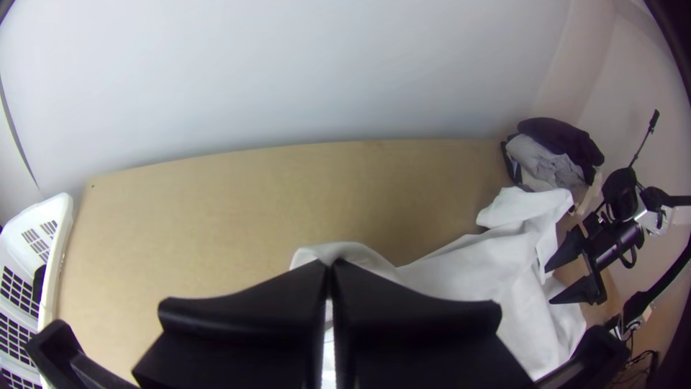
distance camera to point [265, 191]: 36.5 centimetres
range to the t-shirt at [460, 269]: 30.6 centimetres
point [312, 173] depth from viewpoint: 40.6 centimetres
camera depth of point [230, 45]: 36.9 centimetres
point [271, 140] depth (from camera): 55.0 centimetres
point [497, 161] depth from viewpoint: 55.6 centimetres
